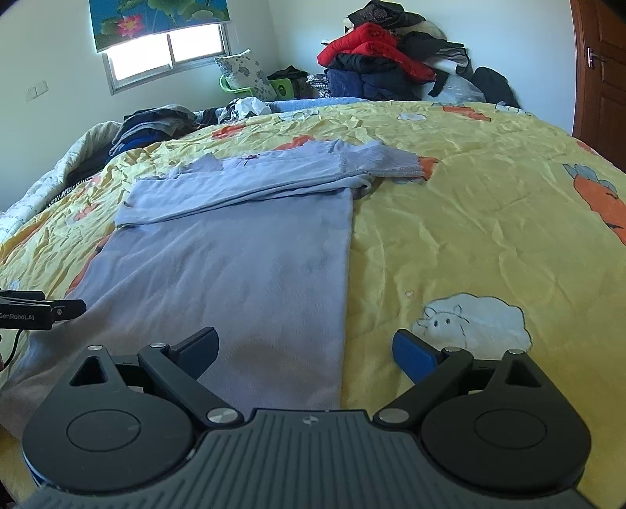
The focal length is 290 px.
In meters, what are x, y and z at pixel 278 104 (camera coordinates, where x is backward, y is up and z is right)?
(-0.905, 0.545, -0.105)

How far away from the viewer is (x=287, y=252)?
22.7cm

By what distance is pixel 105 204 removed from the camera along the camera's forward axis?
1.460ft

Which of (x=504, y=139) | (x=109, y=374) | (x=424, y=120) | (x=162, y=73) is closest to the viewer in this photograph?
(x=109, y=374)

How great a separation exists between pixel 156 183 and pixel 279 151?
8.06 inches

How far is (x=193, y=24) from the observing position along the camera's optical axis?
1.68 m

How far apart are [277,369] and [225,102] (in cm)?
258.3

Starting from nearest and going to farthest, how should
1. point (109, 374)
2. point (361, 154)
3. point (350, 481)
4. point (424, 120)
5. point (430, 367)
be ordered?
point (350, 481) → point (109, 374) → point (430, 367) → point (361, 154) → point (424, 120)

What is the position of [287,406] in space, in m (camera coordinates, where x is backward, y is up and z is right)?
(-0.132, -0.072, -0.011)

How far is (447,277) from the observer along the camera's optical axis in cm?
18.3

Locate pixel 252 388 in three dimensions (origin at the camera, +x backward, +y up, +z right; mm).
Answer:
(-142, -67, -30)

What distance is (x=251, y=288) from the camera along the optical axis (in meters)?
0.20

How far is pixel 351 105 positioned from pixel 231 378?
0.73m

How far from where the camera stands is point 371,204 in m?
0.27

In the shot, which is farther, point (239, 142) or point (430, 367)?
point (239, 142)

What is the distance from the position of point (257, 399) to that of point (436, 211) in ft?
0.70

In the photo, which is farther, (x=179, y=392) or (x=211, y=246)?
(x=211, y=246)

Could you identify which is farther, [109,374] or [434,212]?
[434,212]

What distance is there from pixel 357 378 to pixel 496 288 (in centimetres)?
11.2

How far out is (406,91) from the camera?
4.399 ft

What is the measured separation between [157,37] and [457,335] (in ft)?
8.76

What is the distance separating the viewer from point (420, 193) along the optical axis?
0.904 ft

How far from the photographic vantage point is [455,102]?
129.2 cm
